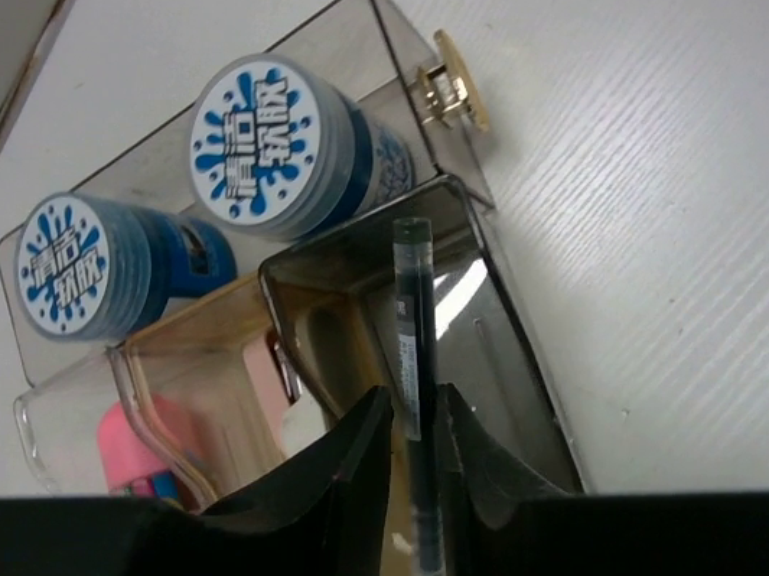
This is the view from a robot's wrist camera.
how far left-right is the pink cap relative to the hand 13.6 centimeters to the left
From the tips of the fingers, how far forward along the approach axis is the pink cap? about 3.9 centimeters
